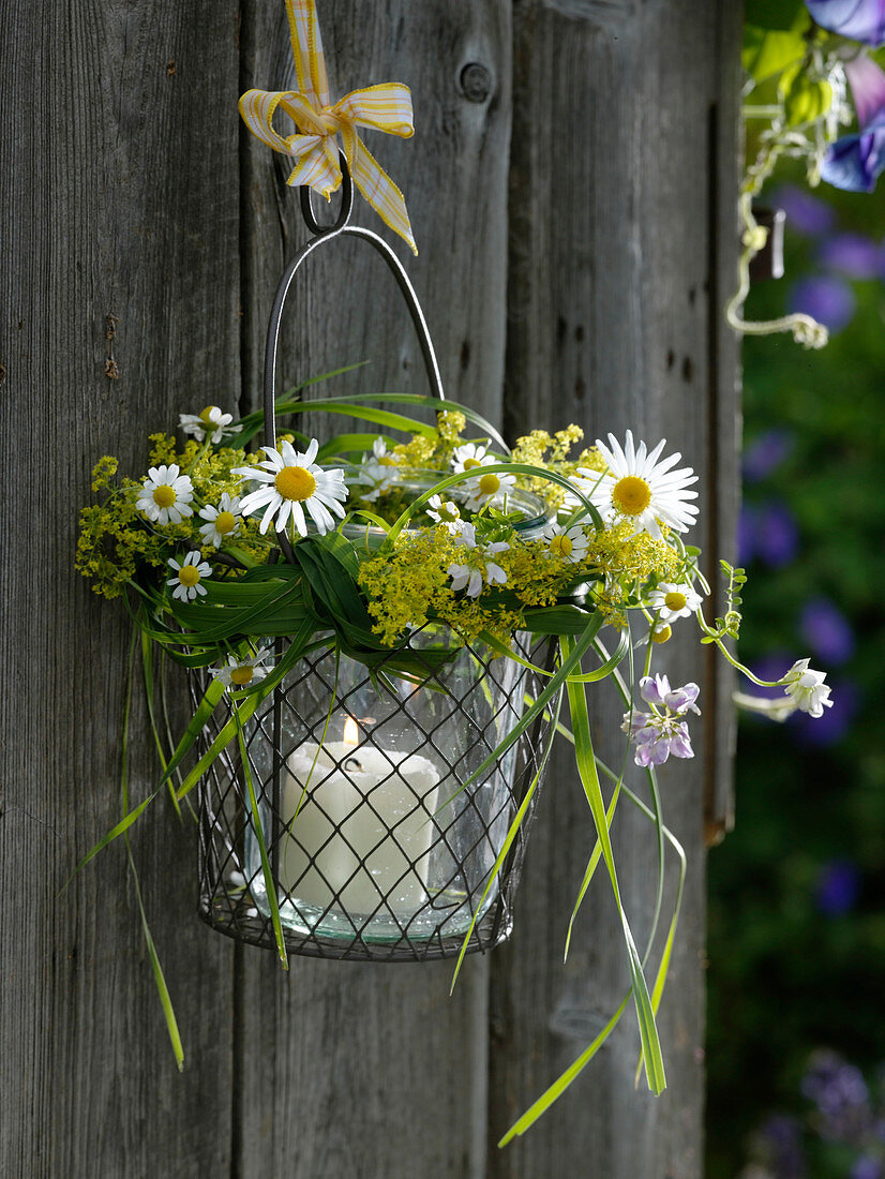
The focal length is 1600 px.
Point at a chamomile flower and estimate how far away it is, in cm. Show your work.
Location: (640, 487)
Edge pixels: (579, 468), (696, 509)
Size in pixels = √((696 − 579)² + (509 − 468)²) = 124 px
Actual size ≈ 4.8 cm
Depth = focal length × actual size / size in pixels = 1600 × 4.8 / 124 = 61.9 cm
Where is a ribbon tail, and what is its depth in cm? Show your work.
Location: (377, 187)
Edge pixels: (342, 128), (417, 251)
Size in pixels = √((417 − 342)² + (251 − 128)²) = 144 px
Actual size ≈ 6.1 cm
Depth = focal length × actual size / size in pixels = 1600 × 6.1 / 144 = 67.8 cm
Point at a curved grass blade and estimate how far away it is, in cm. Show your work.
Location: (605, 840)
Edge pixels: (564, 643), (659, 1092)
Size in pixels = √((659 − 564)² + (1092 − 643)²) = 459 px
Actual size ≈ 17.7 cm
Depth = focal length × actual size / size in pixels = 1600 × 17.7 / 459 = 61.7 cm
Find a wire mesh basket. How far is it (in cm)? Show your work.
Location: (374, 770)
Edge pixels: (344, 163), (374, 958)
Size in pixels = √((374 − 344)² + (958 − 163)²) = 796 px
Actual size ≈ 32.2 cm
Depth = focal length × actual size / size in pixels = 1600 × 32.2 / 796 = 64.7 cm
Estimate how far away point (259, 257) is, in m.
0.787
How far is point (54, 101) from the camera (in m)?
0.711
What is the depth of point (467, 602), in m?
0.604
